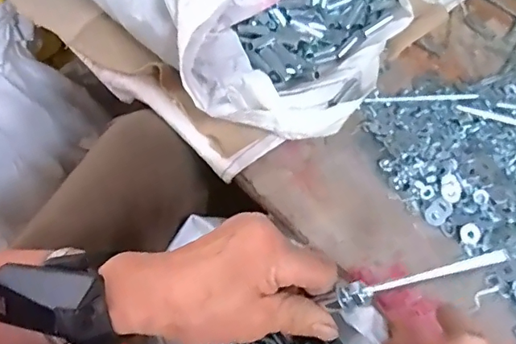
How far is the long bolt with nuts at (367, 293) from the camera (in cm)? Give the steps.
Opposite edges: (315, 299), (515, 256)
True size: about 11.8 cm
Size in pixels = sqrt((515 - 315)^2 + (299 - 256)^2) = 205 px
Focal length: about 490 px
Depth = focal length * true size / size in pixels = 490 * 11.8 / 205 = 28.2 cm
